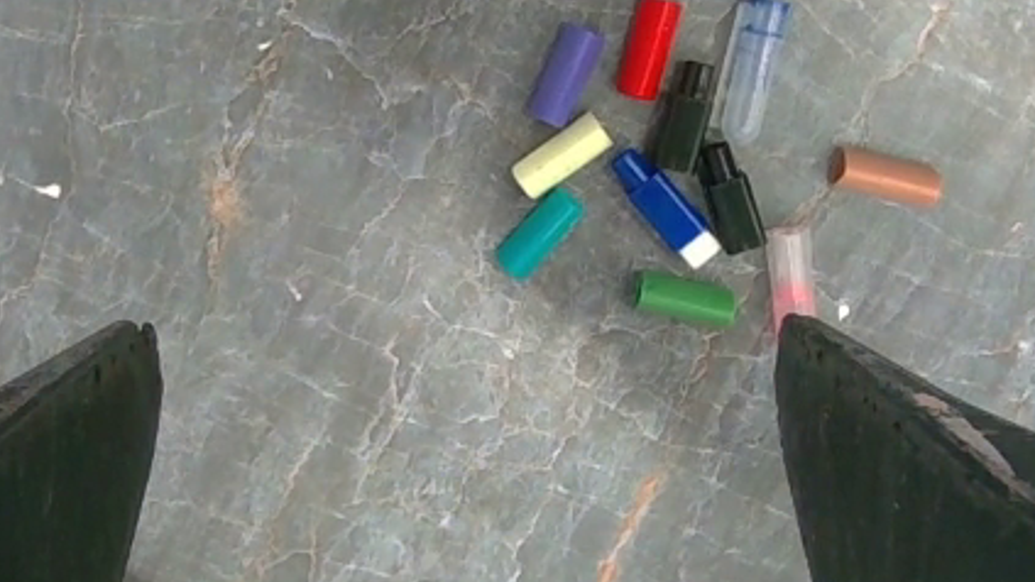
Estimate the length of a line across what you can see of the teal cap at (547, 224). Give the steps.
Actual size ≈ 3.1 cm
Edge pixels: (505, 270), (573, 197)
Size in the image = sqrt((573 - 505)^2 + (270 - 197)^2) = 100 px
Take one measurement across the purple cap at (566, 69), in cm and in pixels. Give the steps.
Actual size ≈ 3.0 cm
Edge pixels: (545, 123), (584, 27)
Size in the image = sqrt((584 - 545)^2 + (123 - 27)^2) = 104 px
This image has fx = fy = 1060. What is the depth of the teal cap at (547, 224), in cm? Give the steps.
Depth = focal length * actual size / size in the image = 1060 * 3.1 / 100 = 32.9 cm
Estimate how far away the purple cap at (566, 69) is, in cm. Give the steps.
Depth = focal length * actual size / size in the image = 1060 * 3.0 / 104 = 30.6 cm
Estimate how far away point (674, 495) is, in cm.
34.8
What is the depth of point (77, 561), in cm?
11.7
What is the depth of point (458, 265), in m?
0.339
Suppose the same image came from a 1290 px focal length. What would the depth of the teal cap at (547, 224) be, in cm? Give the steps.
Depth = focal length * actual size / size in the image = 1290 * 3.1 / 100 = 40.0 cm
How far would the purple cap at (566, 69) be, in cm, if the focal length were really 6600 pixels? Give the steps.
Depth = focal length * actual size / size in the image = 6600 * 3.0 / 104 = 190.4 cm
